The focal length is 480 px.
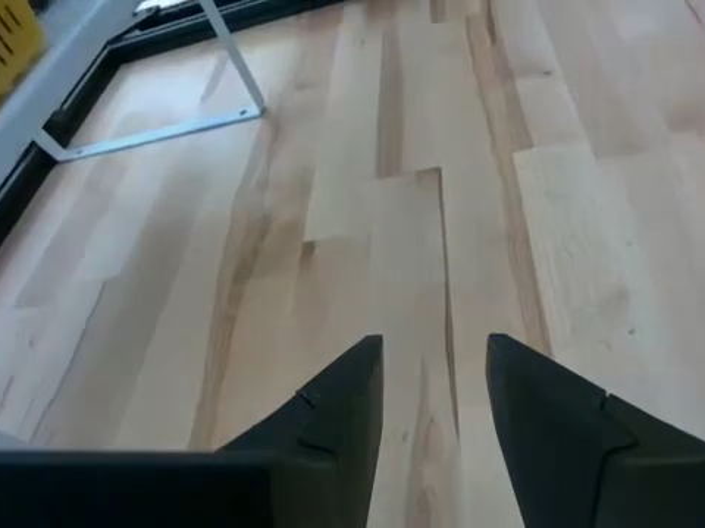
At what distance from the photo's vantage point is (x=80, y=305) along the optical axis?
32.9 centimetres

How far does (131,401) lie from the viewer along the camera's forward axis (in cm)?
26.5

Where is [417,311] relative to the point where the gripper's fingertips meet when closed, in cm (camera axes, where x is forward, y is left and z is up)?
(12.9, -1.3, -0.4)

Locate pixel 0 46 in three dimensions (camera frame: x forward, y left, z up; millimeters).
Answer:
(195, 135, 84)

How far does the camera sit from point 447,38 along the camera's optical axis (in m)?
0.384

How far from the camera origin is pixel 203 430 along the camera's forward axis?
0.237 meters

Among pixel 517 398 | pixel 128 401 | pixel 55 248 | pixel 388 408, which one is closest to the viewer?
pixel 517 398

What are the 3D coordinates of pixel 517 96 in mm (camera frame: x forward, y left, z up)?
(312, -112, 113)

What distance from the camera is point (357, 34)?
0.437m

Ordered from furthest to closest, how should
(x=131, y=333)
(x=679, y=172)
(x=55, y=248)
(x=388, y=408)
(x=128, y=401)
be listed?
(x=55, y=248) → (x=131, y=333) → (x=128, y=401) → (x=679, y=172) → (x=388, y=408)

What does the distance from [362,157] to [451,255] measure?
11.2 cm

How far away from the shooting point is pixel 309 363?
24.1 centimetres

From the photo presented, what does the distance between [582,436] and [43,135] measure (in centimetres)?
52.1

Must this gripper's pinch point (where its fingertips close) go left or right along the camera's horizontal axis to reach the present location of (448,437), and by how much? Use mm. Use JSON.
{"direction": "right", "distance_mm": 20}

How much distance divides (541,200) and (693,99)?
113 mm

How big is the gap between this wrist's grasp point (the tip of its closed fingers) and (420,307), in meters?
0.131

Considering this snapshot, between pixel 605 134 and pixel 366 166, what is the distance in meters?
0.149

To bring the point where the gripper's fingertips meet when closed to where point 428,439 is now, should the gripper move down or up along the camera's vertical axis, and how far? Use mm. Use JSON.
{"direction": "down", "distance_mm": 54}

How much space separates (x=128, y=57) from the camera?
566mm

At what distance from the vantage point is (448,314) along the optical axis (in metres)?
0.230

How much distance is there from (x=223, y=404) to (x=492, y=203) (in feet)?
0.585

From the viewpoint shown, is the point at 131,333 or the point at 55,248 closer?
the point at 131,333

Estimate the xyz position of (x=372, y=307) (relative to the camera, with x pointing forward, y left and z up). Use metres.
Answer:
(0.248, -0.011, -0.023)

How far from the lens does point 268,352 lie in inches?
9.98

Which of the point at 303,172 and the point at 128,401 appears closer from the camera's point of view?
the point at 128,401

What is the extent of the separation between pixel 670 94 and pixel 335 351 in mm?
247
